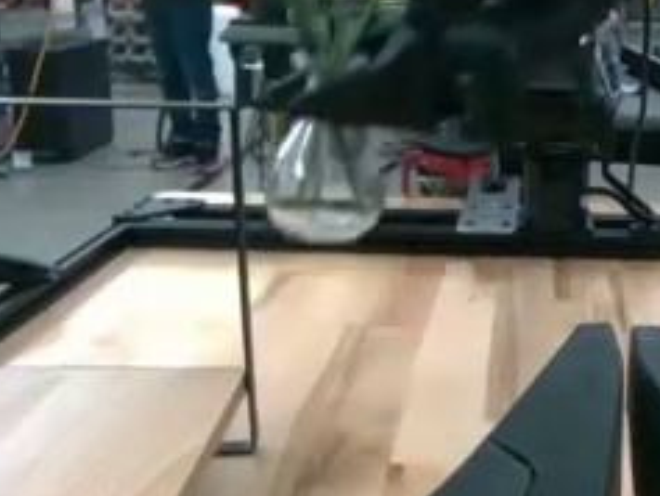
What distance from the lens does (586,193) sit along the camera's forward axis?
2.446 feet

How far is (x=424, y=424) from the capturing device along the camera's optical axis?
0.51 m

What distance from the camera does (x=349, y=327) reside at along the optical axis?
2.089 feet

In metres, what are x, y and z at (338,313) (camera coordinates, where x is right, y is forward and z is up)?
(0.009, 0.663, -0.046)

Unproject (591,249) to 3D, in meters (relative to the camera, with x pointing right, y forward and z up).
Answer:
(0.222, 0.743, -0.002)

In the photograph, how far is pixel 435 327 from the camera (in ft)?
2.06

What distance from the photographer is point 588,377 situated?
86 mm

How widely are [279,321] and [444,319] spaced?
114 millimetres

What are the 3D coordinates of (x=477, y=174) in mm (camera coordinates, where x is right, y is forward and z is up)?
(130, 785, 65)

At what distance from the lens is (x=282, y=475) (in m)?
0.48

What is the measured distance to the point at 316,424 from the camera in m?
0.53

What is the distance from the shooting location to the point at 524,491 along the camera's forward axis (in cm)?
6.5

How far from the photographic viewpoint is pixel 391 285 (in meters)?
0.70

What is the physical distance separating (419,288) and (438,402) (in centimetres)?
16.9

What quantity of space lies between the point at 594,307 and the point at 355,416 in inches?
8.41
